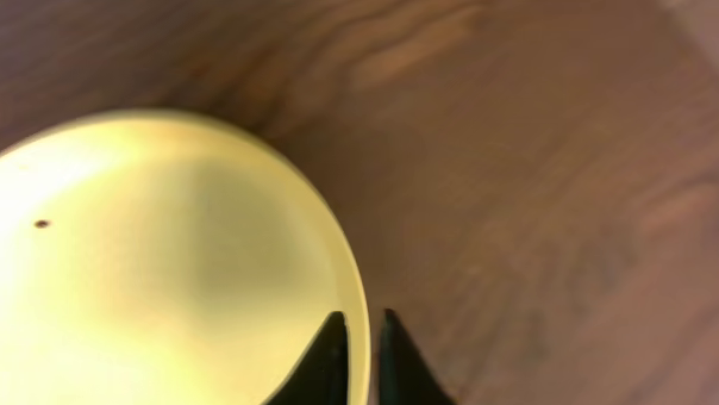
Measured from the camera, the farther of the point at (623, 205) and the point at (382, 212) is the point at (623, 205).
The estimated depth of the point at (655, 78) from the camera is 29cm.
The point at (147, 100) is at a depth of 20cm.
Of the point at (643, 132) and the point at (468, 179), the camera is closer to the point at (468, 179).
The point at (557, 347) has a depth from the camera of 21cm.
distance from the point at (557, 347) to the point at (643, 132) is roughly 17cm
